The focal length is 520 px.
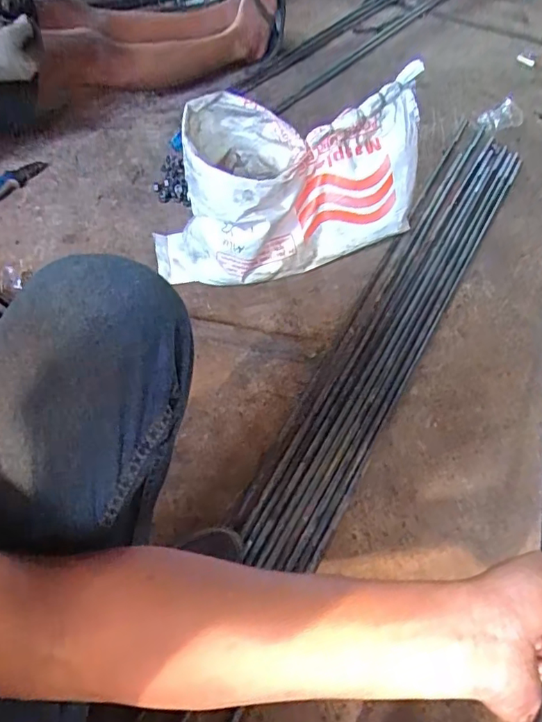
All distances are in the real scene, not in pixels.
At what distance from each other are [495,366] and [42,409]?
739 mm

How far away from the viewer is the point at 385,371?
851mm

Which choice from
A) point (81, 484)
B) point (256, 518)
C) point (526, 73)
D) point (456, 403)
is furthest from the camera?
point (526, 73)

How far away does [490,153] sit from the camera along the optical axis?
116.7 centimetres

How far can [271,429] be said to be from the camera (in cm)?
79.8

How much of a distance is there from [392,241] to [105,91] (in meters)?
0.73

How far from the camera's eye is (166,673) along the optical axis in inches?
11.37

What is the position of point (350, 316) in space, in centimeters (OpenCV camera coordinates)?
(13.8, -7.7, 91.3)

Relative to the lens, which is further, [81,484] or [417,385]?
[417,385]

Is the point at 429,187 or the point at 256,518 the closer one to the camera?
the point at 256,518

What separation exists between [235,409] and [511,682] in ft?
1.93

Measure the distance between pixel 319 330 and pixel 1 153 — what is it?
90.4cm

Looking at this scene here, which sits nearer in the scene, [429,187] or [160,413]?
[160,413]

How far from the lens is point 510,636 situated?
279mm

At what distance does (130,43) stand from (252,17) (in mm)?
348

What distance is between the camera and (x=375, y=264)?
0.98 m

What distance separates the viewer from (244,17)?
4.215ft

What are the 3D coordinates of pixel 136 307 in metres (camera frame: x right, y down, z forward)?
(-0.086, -0.034, 0.337)

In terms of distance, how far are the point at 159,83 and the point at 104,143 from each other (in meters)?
0.23

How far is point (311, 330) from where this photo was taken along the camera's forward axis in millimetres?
896

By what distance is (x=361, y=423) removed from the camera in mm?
794

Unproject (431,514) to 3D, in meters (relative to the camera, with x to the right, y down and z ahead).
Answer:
(0.223, 0.213, 0.729)

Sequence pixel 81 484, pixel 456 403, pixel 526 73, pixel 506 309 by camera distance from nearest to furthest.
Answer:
1. pixel 81 484
2. pixel 456 403
3. pixel 506 309
4. pixel 526 73
